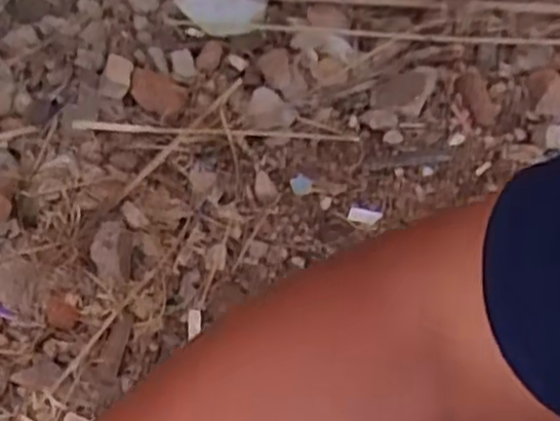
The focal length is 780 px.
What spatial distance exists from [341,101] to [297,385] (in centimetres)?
90.5

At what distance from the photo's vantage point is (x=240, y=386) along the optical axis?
0.326 m

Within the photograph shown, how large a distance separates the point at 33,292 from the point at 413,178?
53.2 centimetres

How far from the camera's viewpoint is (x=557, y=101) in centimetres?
116.2

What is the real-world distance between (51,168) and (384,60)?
20.65 inches

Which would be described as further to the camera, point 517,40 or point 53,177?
point 517,40

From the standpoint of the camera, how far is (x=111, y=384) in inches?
34.99

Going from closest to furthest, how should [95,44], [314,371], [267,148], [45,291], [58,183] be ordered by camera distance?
[314,371] → [45,291] → [58,183] → [267,148] → [95,44]

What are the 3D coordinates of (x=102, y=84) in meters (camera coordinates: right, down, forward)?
(-0.260, -0.184, 1.133)

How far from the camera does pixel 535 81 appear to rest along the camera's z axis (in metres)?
1.172

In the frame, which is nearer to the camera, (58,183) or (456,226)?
(456,226)

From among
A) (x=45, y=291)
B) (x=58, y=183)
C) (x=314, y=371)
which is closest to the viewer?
(x=314, y=371)

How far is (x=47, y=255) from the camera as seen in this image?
976mm

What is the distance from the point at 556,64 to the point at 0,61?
2.811ft

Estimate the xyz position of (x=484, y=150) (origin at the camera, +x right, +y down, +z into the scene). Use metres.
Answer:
(0.283, -0.082, 1.135)

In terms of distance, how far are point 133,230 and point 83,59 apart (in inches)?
14.62

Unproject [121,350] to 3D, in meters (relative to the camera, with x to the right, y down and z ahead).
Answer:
(-0.193, 0.170, 0.929)

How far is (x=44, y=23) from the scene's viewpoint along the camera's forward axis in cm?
130.9

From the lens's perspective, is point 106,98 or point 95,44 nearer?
point 106,98

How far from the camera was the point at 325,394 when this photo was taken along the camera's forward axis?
12.86 inches

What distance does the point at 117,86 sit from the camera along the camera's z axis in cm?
113.7

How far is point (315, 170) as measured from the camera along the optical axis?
1.128 metres

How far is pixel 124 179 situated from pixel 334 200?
0.292 metres
